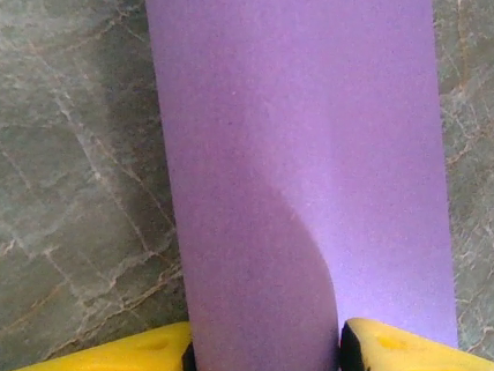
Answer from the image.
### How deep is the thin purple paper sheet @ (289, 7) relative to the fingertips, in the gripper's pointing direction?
1.0 cm

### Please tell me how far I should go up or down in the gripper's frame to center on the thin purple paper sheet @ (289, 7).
up by 6.5 cm

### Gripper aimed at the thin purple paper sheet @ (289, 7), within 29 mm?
no

